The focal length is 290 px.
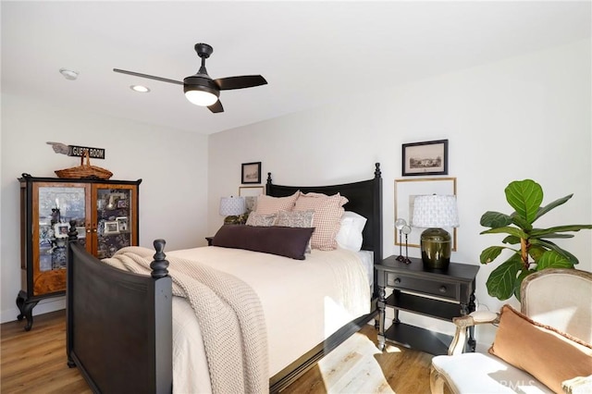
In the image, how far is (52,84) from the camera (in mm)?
2746

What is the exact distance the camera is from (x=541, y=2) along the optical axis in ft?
5.34

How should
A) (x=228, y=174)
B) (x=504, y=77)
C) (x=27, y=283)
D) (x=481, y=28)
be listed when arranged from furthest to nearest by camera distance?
(x=228, y=174) > (x=27, y=283) > (x=504, y=77) > (x=481, y=28)

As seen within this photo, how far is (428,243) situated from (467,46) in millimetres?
1505

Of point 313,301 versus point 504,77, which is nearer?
point 313,301

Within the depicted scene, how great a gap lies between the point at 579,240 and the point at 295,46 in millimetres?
2460

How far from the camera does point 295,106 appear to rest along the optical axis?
344cm

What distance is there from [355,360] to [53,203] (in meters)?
3.33

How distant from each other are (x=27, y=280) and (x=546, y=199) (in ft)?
15.2

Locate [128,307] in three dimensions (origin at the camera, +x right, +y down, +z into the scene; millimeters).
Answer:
(-796, 524, 1368)

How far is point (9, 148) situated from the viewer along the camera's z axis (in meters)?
3.03

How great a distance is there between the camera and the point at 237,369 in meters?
1.35

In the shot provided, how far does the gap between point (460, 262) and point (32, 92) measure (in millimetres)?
4469

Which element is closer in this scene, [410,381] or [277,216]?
[410,381]

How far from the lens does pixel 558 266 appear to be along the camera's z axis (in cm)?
167

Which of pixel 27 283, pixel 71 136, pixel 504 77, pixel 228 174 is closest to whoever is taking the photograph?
pixel 504 77

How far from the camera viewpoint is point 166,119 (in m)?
3.93

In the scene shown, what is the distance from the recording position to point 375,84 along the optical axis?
2.82 m

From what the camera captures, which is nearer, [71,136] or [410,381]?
[410,381]

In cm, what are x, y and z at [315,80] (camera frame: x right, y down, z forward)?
(19, -109, 271)

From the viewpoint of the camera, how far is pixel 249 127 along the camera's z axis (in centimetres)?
421

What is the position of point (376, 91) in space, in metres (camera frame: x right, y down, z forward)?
(0.83, -1.10, 2.99)

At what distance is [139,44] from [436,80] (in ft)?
8.07
